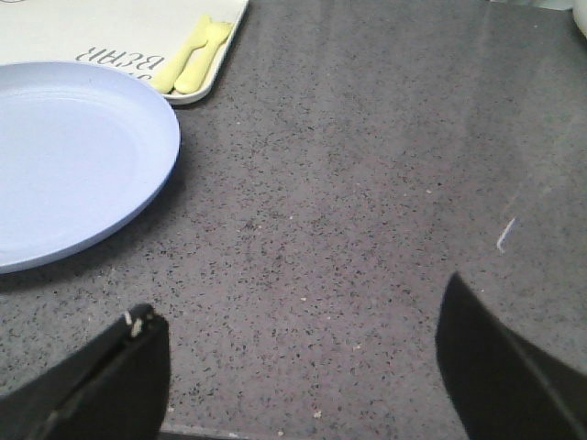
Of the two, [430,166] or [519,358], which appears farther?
[430,166]

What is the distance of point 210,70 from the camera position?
460mm

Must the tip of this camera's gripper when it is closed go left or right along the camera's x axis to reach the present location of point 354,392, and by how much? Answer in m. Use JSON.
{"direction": "right", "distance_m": 0.033}

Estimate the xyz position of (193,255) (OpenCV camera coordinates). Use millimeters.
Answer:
(-67, 32, 313)

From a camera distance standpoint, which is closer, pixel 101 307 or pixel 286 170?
pixel 101 307

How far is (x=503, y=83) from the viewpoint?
1.659 ft

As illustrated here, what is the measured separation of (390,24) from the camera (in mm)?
583

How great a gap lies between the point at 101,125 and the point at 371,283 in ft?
0.86

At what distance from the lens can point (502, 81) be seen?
1.673 feet

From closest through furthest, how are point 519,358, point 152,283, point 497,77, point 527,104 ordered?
1. point 519,358
2. point 152,283
3. point 527,104
4. point 497,77

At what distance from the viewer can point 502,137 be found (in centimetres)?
43.7

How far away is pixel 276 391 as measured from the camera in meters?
0.25

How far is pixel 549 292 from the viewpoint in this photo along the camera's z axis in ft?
1.04

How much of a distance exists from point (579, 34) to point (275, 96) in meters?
0.45

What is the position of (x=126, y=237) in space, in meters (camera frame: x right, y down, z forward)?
(-0.115, 0.020, 0.318)

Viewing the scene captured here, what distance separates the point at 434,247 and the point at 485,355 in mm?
257

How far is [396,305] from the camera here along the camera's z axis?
11.80 inches

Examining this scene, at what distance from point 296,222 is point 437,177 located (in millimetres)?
137

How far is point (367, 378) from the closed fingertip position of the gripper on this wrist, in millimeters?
167

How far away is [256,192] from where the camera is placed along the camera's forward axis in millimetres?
359

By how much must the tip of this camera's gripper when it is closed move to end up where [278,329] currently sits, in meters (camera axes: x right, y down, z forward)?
(-0.011, 0.043, 0.164)

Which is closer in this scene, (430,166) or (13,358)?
(13,358)

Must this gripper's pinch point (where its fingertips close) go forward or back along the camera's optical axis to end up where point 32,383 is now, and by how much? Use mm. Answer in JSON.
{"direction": "back", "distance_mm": 37}

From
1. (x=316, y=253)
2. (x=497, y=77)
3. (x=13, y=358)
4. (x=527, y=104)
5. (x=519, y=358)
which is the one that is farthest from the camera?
(x=497, y=77)

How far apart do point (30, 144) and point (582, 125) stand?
1.699 ft

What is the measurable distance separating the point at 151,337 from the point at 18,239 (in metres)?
0.25

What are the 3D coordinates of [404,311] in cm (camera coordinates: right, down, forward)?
(7.4, 6.7, 29.7)
